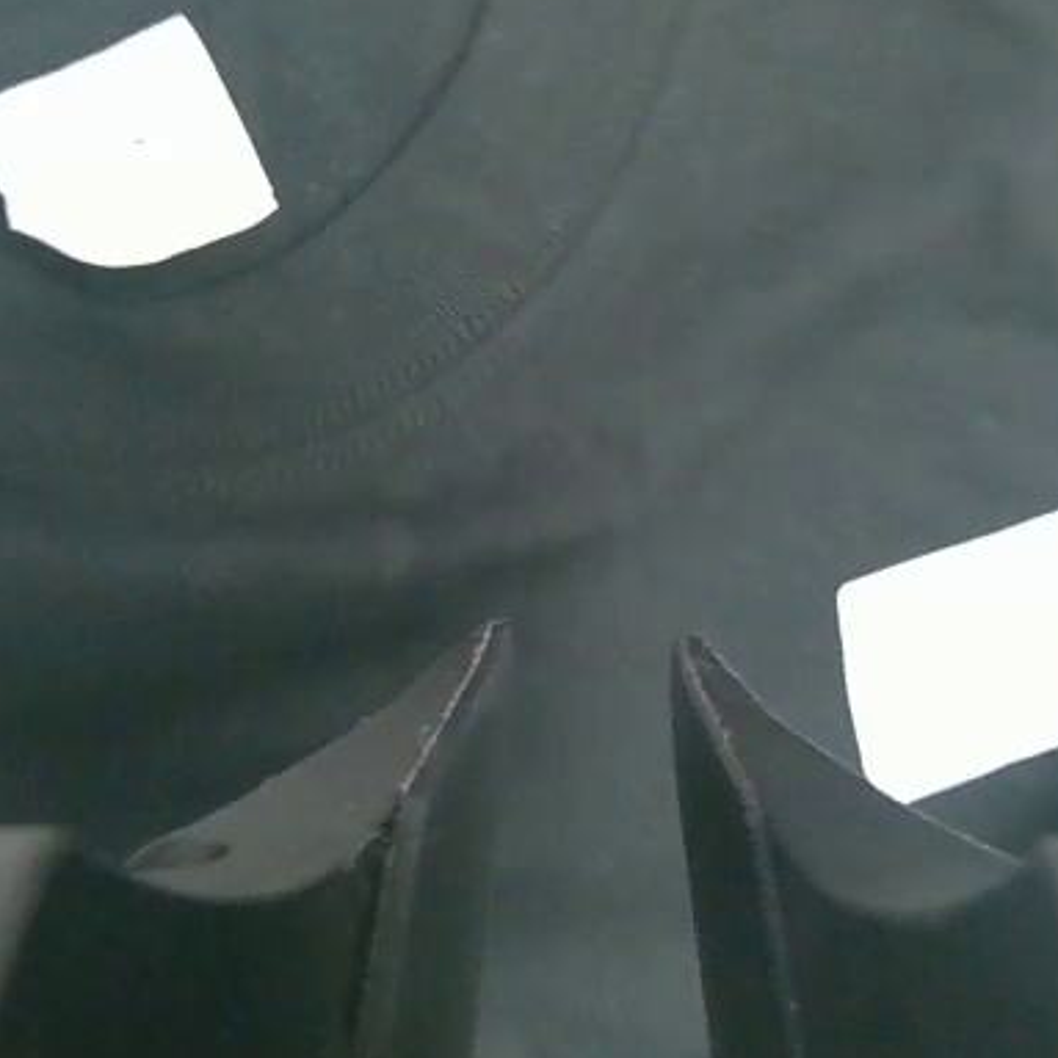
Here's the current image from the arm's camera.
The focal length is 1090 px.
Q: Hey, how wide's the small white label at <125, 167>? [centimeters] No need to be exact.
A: roughly 3cm
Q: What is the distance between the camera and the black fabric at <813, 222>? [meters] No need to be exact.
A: roughly 0.16m
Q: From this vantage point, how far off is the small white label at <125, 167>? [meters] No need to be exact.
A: roughly 0.14m
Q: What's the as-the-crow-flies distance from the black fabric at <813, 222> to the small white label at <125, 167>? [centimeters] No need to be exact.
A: roughly 10cm
